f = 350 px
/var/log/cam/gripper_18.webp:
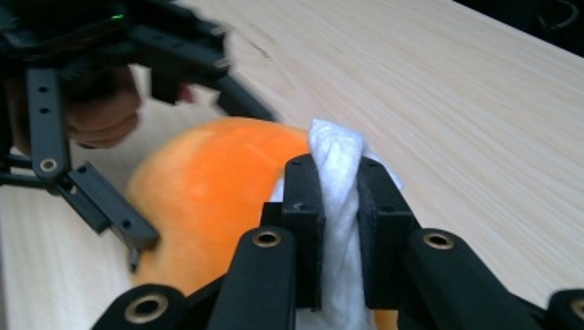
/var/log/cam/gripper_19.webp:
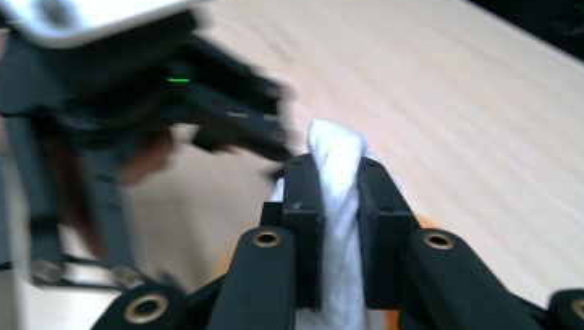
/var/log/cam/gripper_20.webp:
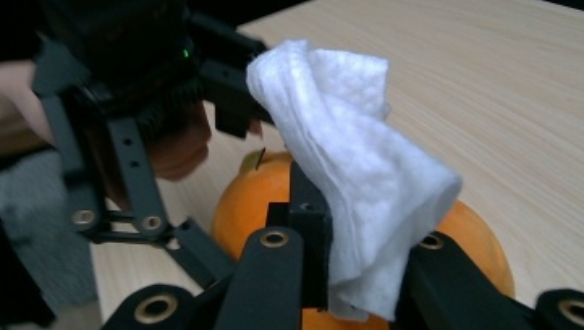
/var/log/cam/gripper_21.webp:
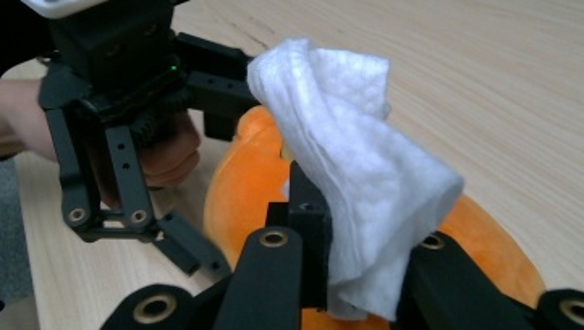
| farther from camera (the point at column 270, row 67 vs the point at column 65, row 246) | the point at column 65, row 246 |
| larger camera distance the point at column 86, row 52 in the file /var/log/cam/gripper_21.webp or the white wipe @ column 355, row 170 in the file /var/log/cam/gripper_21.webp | the point at column 86, row 52 in the file /var/log/cam/gripper_21.webp |
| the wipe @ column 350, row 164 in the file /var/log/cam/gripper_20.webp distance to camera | 71 mm |
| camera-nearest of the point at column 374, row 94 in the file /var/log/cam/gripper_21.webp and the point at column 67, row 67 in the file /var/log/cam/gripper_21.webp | the point at column 374, row 94 in the file /var/log/cam/gripper_21.webp |
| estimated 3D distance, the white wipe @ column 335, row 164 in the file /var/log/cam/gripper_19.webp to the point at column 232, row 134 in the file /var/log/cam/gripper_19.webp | 61 mm |
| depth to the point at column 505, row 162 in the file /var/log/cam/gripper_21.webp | 246 mm |
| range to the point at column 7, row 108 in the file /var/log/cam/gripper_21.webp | 204 mm |
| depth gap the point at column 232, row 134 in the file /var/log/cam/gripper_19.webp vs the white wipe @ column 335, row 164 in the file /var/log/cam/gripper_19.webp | 47 mm |
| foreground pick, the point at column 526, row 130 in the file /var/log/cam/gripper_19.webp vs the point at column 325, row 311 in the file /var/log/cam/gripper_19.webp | the point at column 325, row 311 in the file /var/log/cam/gripper_19.webp |
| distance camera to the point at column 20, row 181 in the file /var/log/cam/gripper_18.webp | 133 mm |
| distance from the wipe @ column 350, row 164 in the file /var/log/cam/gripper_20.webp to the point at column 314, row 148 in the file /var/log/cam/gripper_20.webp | 9 mm |
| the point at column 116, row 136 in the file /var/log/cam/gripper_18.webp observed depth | 200 mm |
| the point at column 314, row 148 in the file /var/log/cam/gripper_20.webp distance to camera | 76 mm |
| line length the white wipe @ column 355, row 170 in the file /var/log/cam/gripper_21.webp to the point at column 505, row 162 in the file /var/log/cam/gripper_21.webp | 225 mm |
